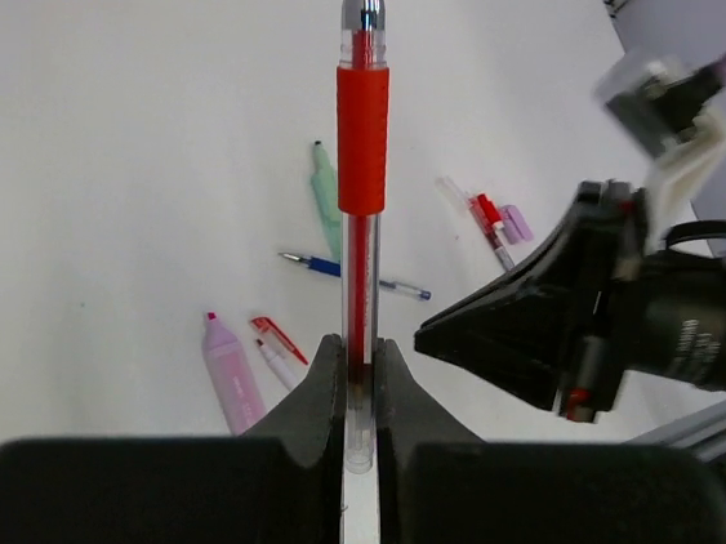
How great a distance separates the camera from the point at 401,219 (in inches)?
18.20

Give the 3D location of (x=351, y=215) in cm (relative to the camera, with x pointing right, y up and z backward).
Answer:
(-0.2, 1.2, -10.7)

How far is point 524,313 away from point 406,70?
388 millimetres

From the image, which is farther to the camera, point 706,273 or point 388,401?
point 706,273

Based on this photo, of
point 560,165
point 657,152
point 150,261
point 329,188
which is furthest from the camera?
point 560,165

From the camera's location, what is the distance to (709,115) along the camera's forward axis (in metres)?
0.172

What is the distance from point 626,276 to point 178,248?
286mm

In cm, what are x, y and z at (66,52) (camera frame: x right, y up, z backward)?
(-21.6, 16.0, -37.1)

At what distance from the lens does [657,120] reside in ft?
0.584

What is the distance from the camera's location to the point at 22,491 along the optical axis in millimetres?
32

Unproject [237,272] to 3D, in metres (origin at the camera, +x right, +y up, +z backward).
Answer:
(-0.091, -0.001, -0.371)

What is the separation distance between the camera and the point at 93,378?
305 mm

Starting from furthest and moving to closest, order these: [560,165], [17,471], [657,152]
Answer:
1. [560,165]
2. [657,152]
3. [17,471]

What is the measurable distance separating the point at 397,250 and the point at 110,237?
0.228 meters

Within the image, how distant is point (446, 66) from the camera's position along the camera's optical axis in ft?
1.884

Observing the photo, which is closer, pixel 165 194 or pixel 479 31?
pixel 165 194

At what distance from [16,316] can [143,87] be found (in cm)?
19.5

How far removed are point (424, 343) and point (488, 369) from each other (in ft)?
0.119

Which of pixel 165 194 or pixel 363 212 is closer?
pixel 363 212

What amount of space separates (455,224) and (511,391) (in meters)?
0.263

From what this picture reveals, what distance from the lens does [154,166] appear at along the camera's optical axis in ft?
1.214

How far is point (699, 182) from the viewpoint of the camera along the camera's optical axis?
0.187 m

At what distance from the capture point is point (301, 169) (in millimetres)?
429
